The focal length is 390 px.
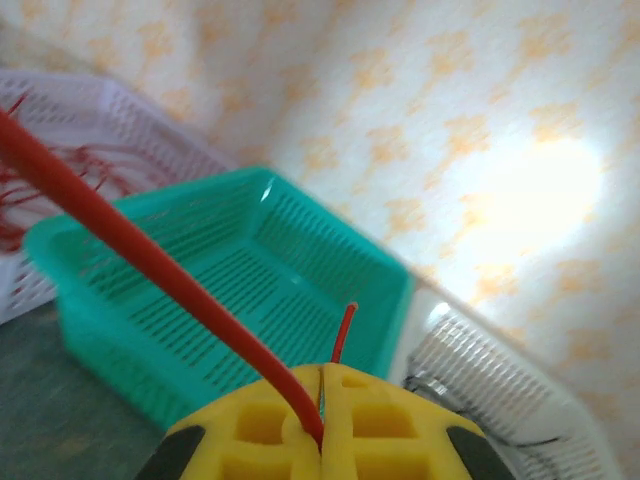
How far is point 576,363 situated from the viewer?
0.508 metres

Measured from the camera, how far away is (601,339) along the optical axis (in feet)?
1.604

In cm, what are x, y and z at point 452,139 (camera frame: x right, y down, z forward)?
(15.5, -11.8, 47.1)

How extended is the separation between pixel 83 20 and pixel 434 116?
52.7 cm

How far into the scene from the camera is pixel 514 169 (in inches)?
18.13

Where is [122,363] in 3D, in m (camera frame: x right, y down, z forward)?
(-0.136, 0.086, 0.262)

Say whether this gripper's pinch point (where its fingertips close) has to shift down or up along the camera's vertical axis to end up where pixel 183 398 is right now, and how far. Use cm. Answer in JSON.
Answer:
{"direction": "down", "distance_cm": 5.7}

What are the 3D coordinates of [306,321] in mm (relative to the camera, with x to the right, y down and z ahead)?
(-22, 106, 490)

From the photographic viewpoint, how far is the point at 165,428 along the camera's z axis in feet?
0.946

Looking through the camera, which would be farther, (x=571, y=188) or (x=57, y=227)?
(x=571, y=188)

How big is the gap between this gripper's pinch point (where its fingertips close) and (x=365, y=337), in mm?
376

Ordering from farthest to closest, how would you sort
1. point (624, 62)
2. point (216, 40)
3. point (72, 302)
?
point (216, 40) → point (624, 62) → point (72, 302)

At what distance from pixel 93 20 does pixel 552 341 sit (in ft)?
2.571

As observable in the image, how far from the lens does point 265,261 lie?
0.544 m

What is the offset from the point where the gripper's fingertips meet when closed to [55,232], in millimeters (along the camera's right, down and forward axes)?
(-180, -38, 166)

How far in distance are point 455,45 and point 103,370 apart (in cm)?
46.9

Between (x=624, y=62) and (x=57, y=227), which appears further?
(x=624, y=62)

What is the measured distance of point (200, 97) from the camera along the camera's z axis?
55.4 centimetres

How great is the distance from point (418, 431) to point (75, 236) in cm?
29.0

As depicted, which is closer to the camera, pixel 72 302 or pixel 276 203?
pixel 72 302

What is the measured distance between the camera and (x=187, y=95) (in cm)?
55.8

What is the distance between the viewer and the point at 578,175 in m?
0.442

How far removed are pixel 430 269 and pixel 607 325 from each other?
0.224 metres

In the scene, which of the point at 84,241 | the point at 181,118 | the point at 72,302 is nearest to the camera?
the point at 72,302

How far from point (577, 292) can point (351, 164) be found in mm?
326

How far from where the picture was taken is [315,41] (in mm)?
484

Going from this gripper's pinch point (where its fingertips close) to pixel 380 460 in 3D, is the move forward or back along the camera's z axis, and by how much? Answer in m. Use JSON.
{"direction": "back", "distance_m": 0.036}
